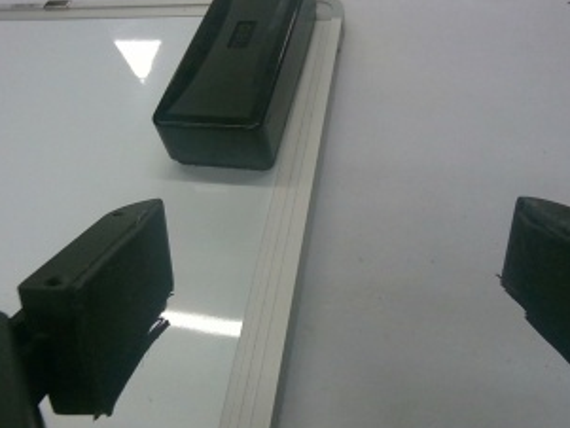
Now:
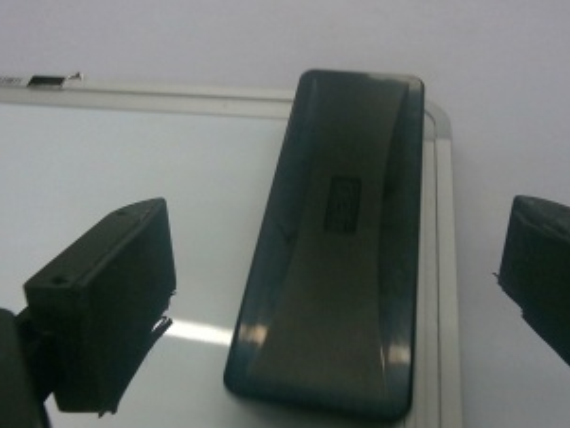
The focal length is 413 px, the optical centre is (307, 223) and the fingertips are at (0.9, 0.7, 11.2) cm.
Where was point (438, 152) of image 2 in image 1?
[330, 28]
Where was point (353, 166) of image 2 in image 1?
[254, 13]
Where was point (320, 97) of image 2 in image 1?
out of view
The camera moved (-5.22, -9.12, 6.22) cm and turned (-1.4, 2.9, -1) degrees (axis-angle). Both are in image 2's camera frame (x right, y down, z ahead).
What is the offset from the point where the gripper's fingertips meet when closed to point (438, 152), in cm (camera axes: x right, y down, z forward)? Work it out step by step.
In image 1: (330, 28)
Lens distortion: small
With the camera's turn undone = (330, 28) rotated by (1.4, -2.9, 1) degrees = (313, 16)
Parallax in y = 16 - 152 = -136 px
Pixels from centre = 16 - 223 = -207 px
Depth = (focal length · move down - pixels from centre · move ahead) / parallax = (413 · (-9.12) - (-207) · 6.22) / (-136) = (-3766.56 - (-1287.54)) / (-136) = -2479.02 / (-136) = 18.2 cm
Right of the camera = (x - centre x) · depth / focal length = (438 - 307) · 18.2 / 413 = 5.8 cm
Down from the camera = (y - centre y) · depth / focal length = (152 - 223) · 18.2 / 413 = -3.1 cm
Offset = (right, down, depth) - fingertips = (5.8, -3.1, 18.2) - (0.9, 0.7, 11.2) = (4.9, -3.8, 7.0) cm
Would closing now pinch that exact spot? no
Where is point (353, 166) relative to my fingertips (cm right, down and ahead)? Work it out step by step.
In image 1: (254, 13)
Lens distortion: small
With the camera's turn undone = (254, 13) rotated by (1.4, -2.9, 1) degrees = (236, -3)
Parallax in y = -3 - 166 = -169 px
Pixels from centre = -3 - 223 = -226 px
Depth = (focal length · move down - pixels from centre · move ahead) / parallax = (413 · (-9.12) - (-226) · 6.22) / (-169) = (-3766.56 - (-1405.72)) / (-169) = -2360.84 / (-169) = 14.0 cm
Right of the camera = (x - centre x) · depth / focal length = (353 - 307) · 14.0 / 413 = 1.6 cm
Down from the camera = (y - centre y) · depth / focal length = (166 - 223) · 14.0 / 413 = -1.9 cm
Offset = (right, down, depth) - fingertips = (1.6, -1.9, 14.0) - (0.9, 0.7, 11.2) = (0.7, -2.6, 2.8) cm
Would closing now pinch that exact spot? no
